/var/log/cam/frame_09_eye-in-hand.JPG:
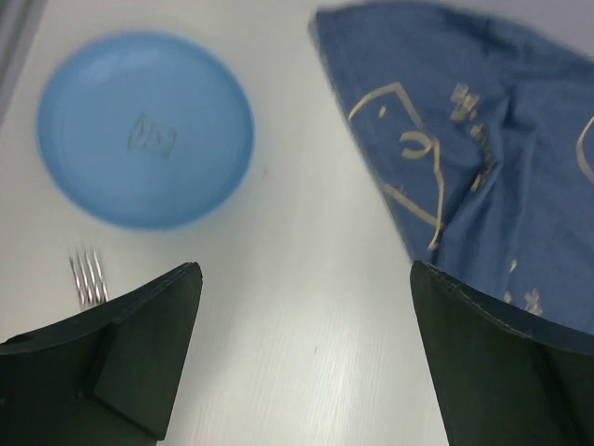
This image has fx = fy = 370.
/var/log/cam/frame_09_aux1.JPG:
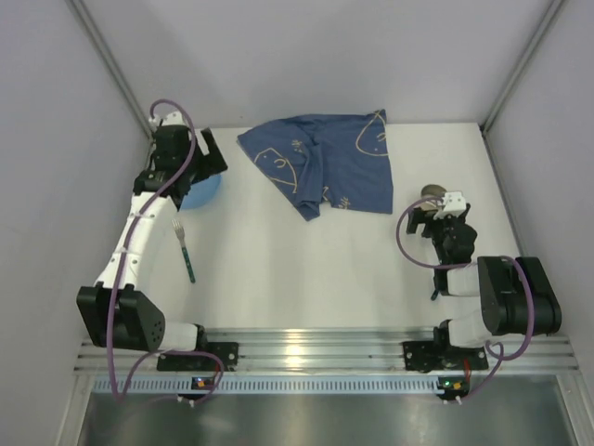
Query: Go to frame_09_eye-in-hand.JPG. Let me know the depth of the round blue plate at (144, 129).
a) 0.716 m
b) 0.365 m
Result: b
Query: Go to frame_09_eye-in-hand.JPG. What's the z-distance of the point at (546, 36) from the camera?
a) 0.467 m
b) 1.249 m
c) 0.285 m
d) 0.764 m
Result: a
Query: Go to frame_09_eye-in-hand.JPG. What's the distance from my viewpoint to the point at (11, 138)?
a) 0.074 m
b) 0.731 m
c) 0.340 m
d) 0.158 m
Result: c
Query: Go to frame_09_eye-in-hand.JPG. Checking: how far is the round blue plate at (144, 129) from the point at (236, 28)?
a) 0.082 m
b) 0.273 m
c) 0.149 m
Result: c
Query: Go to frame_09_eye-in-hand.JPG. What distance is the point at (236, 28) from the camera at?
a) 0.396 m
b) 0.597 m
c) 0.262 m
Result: a
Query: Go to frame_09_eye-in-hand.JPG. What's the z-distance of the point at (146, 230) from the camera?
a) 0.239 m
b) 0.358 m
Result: b
